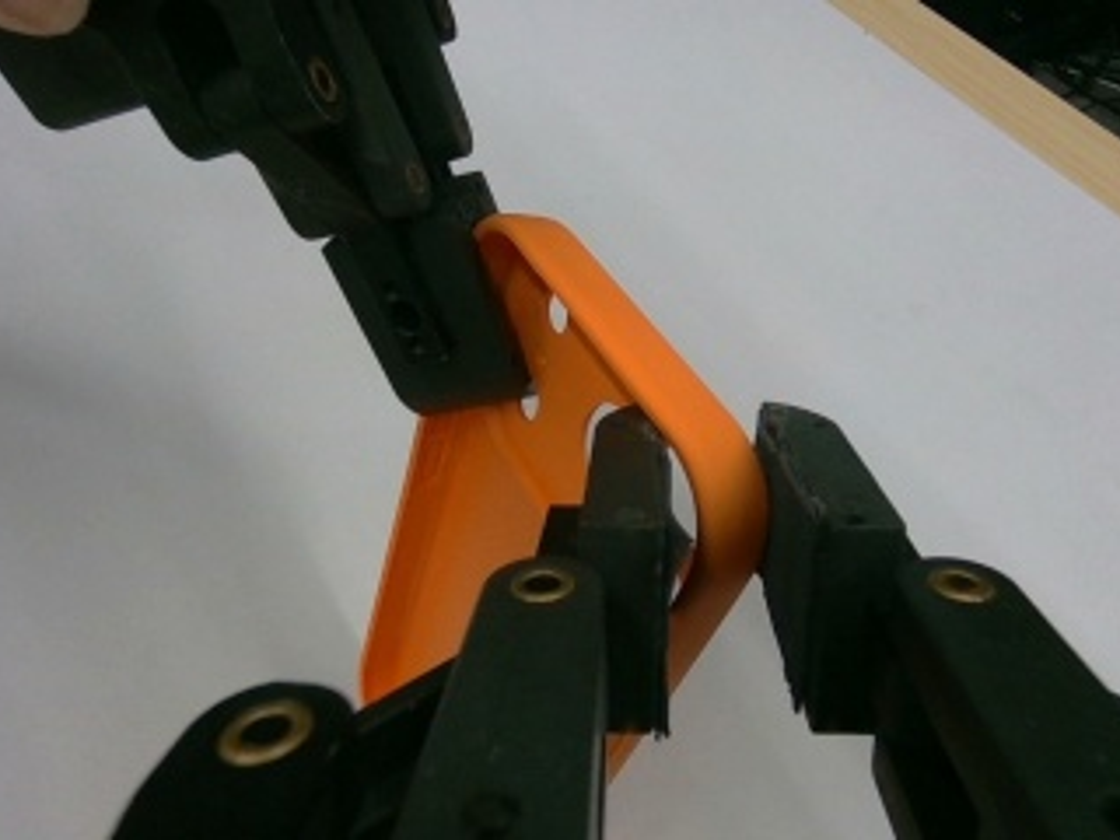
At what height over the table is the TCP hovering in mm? 136
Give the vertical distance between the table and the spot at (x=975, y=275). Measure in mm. 0
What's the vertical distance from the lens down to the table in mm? 232
